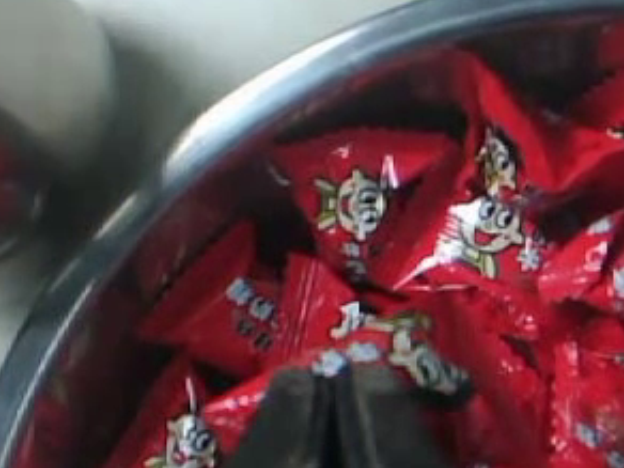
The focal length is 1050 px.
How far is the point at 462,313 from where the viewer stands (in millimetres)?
192

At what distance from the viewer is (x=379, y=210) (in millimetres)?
187

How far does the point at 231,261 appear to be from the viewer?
0.643 ft

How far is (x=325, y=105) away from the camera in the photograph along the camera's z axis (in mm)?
178

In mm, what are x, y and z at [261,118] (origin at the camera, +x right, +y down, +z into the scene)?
(-9, -20, 178)

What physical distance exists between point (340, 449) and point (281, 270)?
0.340ft

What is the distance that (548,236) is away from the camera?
0.604ft

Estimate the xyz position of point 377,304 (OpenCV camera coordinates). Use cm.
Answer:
(1.2, 1.3, 19.4)

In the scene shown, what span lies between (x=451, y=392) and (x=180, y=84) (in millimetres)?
86

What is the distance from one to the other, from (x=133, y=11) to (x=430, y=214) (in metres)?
0.081

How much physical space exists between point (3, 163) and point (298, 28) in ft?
0.224

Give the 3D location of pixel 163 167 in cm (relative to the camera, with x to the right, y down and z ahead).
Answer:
(-2.6, -1.2, 18.2)

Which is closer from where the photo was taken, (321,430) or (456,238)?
(321,430)

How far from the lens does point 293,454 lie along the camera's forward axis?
0.313 ft

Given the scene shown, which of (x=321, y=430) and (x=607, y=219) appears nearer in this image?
(x=321, y=430)

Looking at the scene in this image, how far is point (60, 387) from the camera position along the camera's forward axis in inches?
7.54

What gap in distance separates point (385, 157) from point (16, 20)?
6.7 centimetres

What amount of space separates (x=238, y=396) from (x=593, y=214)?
73 mm

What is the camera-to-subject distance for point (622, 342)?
0.179 m

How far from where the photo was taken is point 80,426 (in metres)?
0.199
